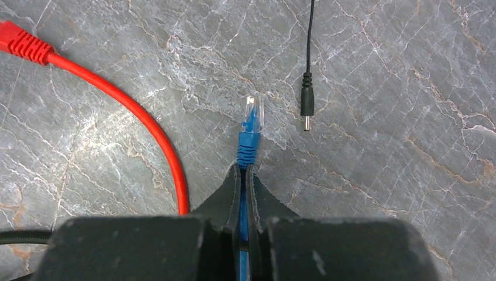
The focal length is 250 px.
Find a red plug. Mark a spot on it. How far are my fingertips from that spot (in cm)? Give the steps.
Where the fingertips would meet: at (244, 170), depth ≈ 14.9 cm
Red plug: at (19, 43), depth ≈ 13.3 cm
Forward = object depth - fingertip depth = 13.3 - 14.9 = -1.6 cm
Right of the fingertips ≈ -11.9 cm
Down from the fingertips ≈ -6.9 cm
Total distance = √(forward² + right² + down²) = √((-1.6)² + (-11.9)² + (-6.9)²) = 13.8 cm
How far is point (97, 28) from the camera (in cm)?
14.5
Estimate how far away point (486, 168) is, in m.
0.179
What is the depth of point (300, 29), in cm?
16.0
